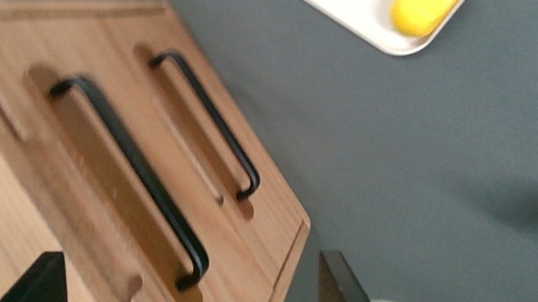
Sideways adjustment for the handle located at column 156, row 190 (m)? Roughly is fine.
left 0.03 m

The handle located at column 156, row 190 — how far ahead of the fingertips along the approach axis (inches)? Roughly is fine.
approx. 5 in

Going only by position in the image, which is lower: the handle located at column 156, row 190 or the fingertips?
the fingertips

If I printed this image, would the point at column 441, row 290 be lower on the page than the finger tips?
yes

